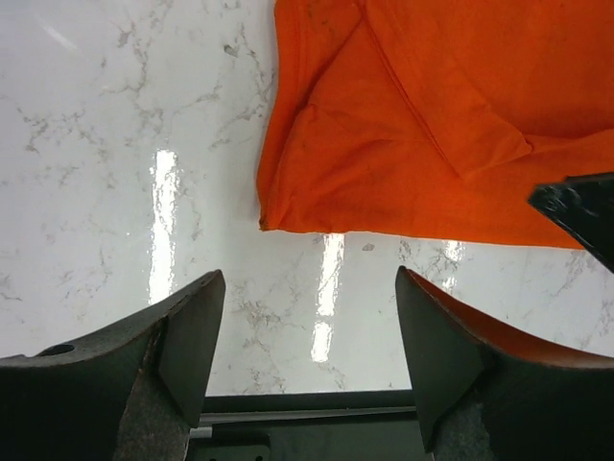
Q1. How far forward of the tool tip is the orange cloth located at (423,114), along the tool axis (centimeters)?
A1. 18.7 centimetres or so.

Q2. What's the sideways correction so the jaws line up with the orange cloth located at (423,114) (centimeters)?
A2. Should be 9.2 centimetres right.

